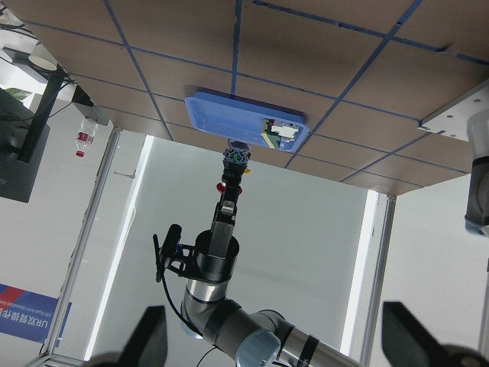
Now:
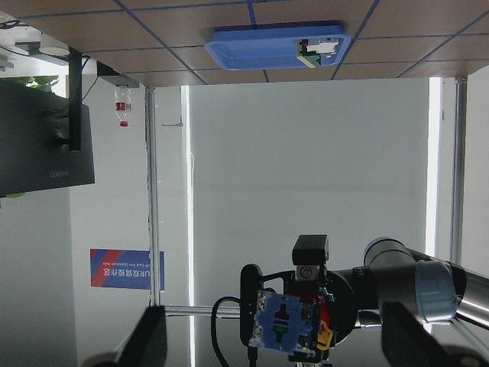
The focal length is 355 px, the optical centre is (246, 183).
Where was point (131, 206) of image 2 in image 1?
[53, 245]
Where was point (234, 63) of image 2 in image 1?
[205, 125]
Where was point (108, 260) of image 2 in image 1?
[5, 298]
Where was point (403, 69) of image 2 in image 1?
[346, 174]
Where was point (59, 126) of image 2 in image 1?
[15, 134]
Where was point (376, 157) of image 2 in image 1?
[309, 256]
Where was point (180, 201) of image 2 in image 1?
[108, 252]
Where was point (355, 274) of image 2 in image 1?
moved
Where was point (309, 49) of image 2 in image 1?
[273, 129]
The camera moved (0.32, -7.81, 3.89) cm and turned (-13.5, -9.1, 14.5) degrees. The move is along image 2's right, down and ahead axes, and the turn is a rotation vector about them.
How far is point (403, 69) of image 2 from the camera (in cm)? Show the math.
Match in image 1: (346, 174)
Lens distortion: small
Corrected for the turn = (346, 174) rotated by (13.5, 9.1, -14.5) degrees = (399, 50)
Parallax in y = 50 - 69 = -19 px
Pixels from centre = 50 - 183 = -133 px
Depth = (focal length × move down - pixels from centre × move ahead) / parallax = (355 × (-7.81) - (-133) × 3.89) / (-19) = (-2772.55 - (-517.37)) / (-19) = -2255.18 / (-19) = 118.7 cm
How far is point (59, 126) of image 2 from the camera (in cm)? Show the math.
Match in image 1: (15, 134)
Lens distortion: small
Corrected for the turn = (15, 134) rotated by (13.5, 9.1, -14.5) degrees = (66, 105)
Parallax in y = 105 - 126 = -21 px
Pixels from centre = 105 - 183 = -78 px
Depth = (focal length × move down - pixels from centre × move ahead) / parallax = (355 × (-7.81) - (-78) × 3.89) / (-21) = (-2772.55 - (-303.42)) / (-21) = -2469.13 / (-21) = 117.6 cm
